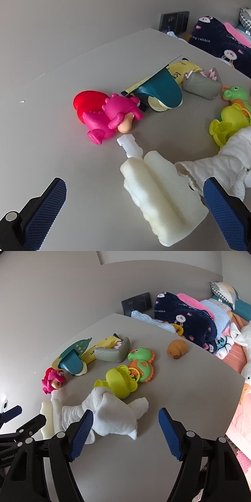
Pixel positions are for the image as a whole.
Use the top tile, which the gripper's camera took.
### Can you tell me which is farther away, the point at (195, 149) or the white foam block near (163, 196)?
point at (195, 149)

### Report the depth value at the grey table near (79, 237). (Unit: mm)
131

### The point at (226, 218) or the point at (130, 37), farther from camera?
point at (130, 37)

### Tell me the distance from the viewpoint to the point at (201, 98). (Unit: mm)
248

